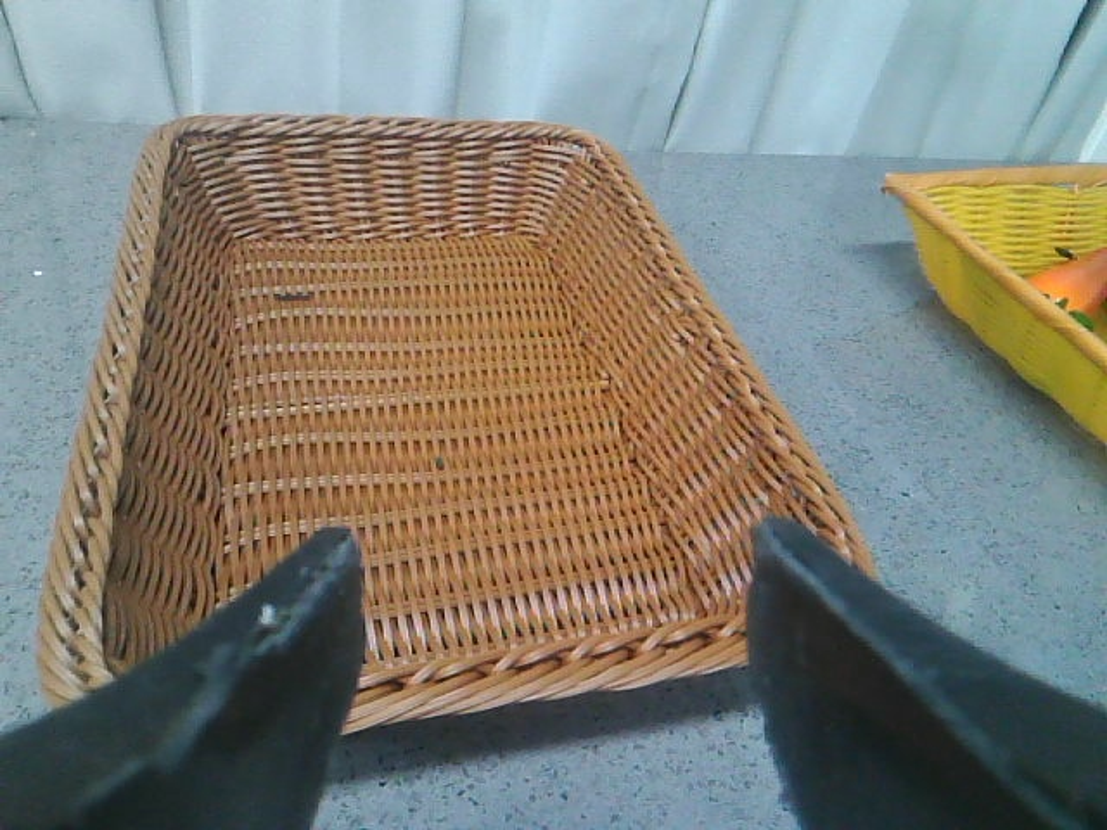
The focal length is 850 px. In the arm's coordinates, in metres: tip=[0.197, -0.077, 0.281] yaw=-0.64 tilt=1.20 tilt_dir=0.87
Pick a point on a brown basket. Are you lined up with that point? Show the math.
Brown basket: pixel (158, 469)
Where the gripper would land if it went straight down: below the picture
Error right in the picture ~ -0.108 m
Error up in the picture ~ 0.128 m
Picture right, in the arm's axes = (cos(yaw), sin(yaw)) = (cos(-0.64), sin(-0.64)) = (0.802, -0.597)
Picture up, in the arm's axes = (-sin(yaw), cos(yaw)) = (0.597, 0.802)
Move = error right * picture right + error up * picture up = -0.108 * (0.802, -0.597) + 0.128 * (0.597, 0.802) = (-0.010, 0.167) m
Target = tip + move = (0.197, -0.077) + (-0.010, 0.167) = (0.187, 0.090) m
Distance to move = sqrt((-0.010)**2 + 0.167**2) = 0.167 m
Lined up (within 0.02 m)? 0.167 >= 0.02, so no
